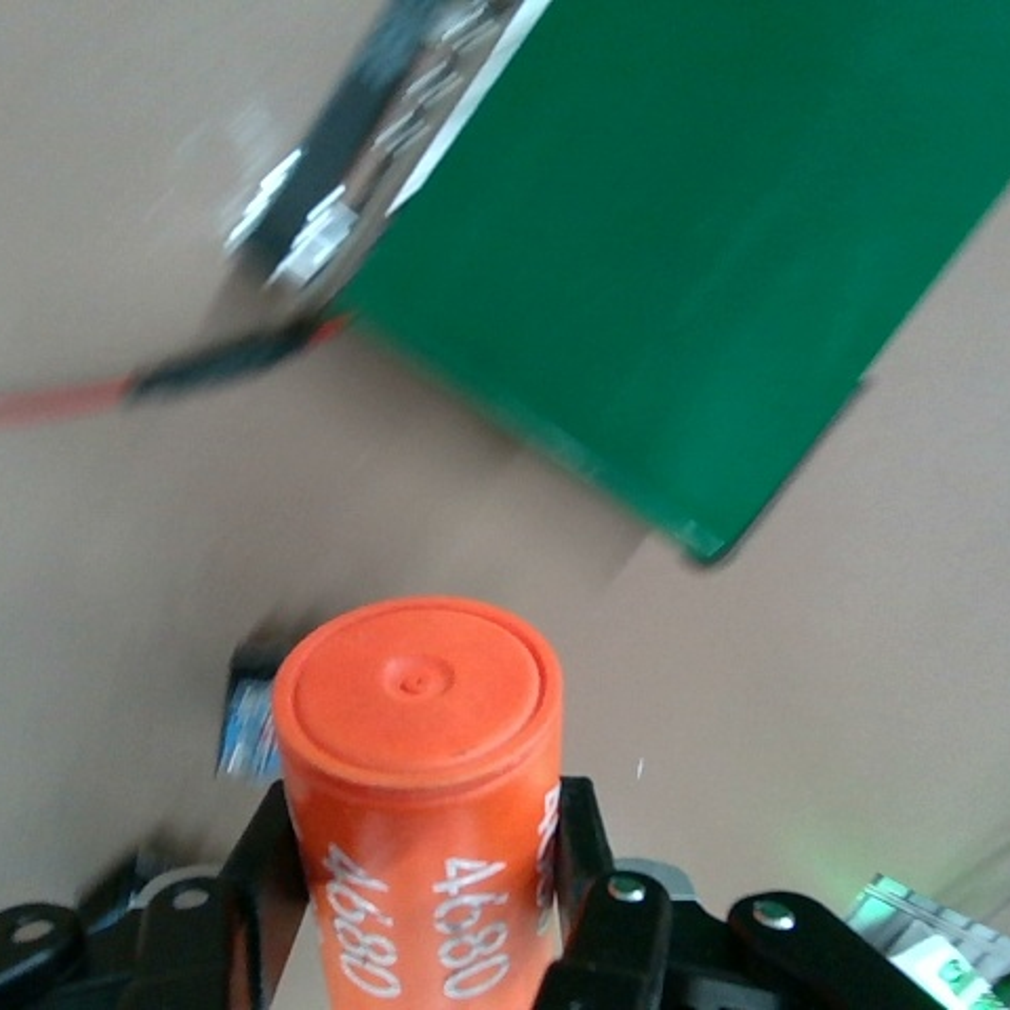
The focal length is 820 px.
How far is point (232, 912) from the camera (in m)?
0.113
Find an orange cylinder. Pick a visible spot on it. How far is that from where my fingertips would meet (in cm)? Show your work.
Where the fingertips would meet: at (433, 822), depth ≈ 16.4 cm
Orange cylinder: at (415, 705), depth ≈ 12.0 cm
Ahead = object depth − fingertip depth = 12.0 − 16.4 = -4.4 cm
Right of the fingertips ≈ 0.0 cm
Down from the fingertips ≈ -3.4 cm
Straight-line distance = √(ahead² + right² + down²) = √((-4.4)² + 0.0² + (-3.4)²) = 5.6 cm
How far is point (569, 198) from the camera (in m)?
0.210
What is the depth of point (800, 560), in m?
0.372
